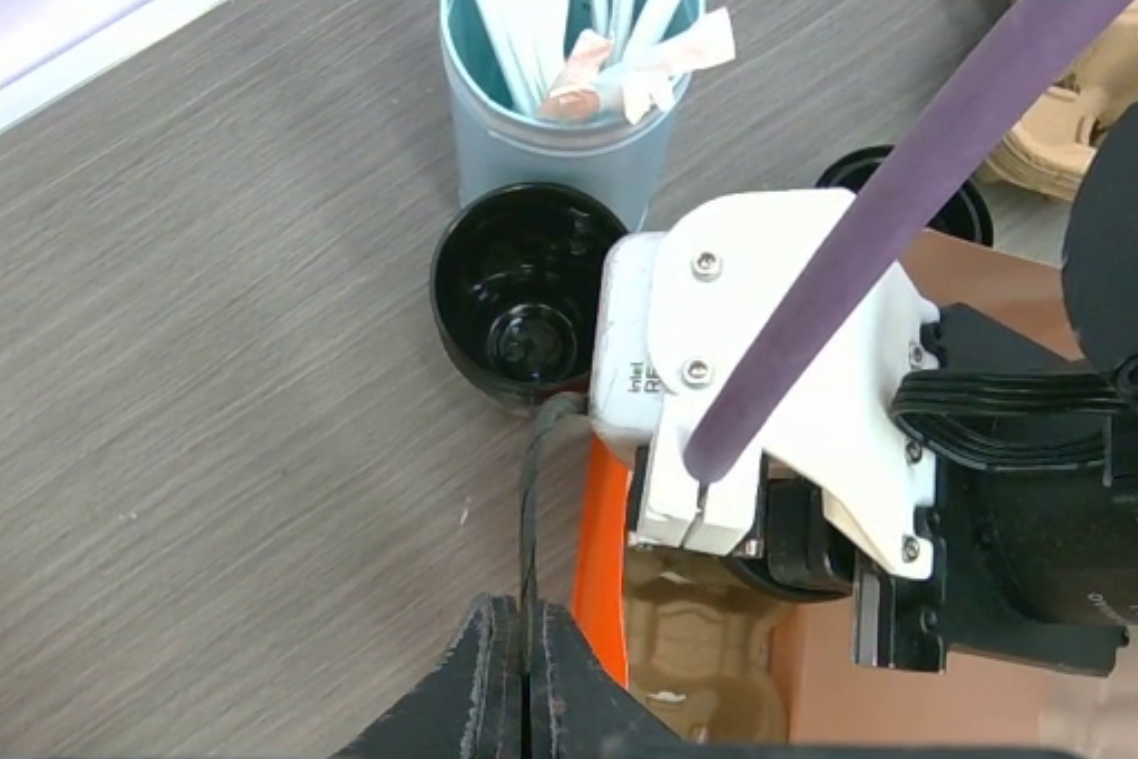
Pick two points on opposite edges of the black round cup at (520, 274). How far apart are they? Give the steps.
Real span ≈ 9.0 cm
Edges: (490, 394), (544, 183)
Apparent span = sqrt((544 - 490)^2 + (394 - 183)^2) = 218 px
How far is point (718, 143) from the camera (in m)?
0.500
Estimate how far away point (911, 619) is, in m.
0.173
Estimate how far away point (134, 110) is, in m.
0.493
